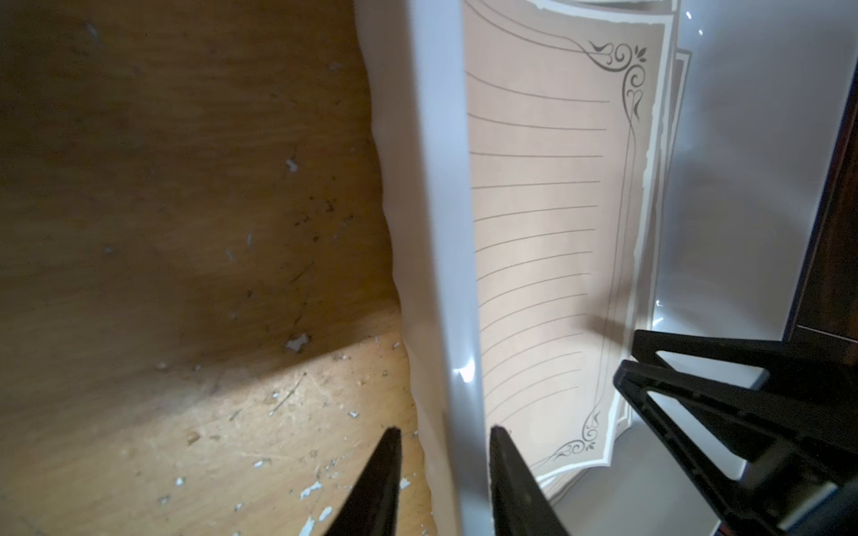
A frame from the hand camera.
Operator: To reach the paper near (567, 68), how far do I go left or right, up or down, forward or back in m?
Robot: 0.054 to the right, 0.103 up, 0.086 forward
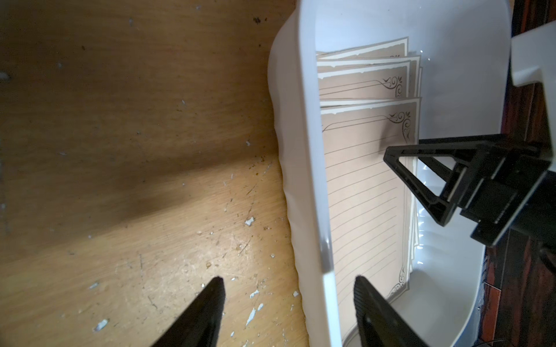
Operator: To reach the white storage box near (458, 33), how far do I go left or right, up or down, forward or back in m?
Robot: 0.160 to the right, 0.118 up, 0.154 forward
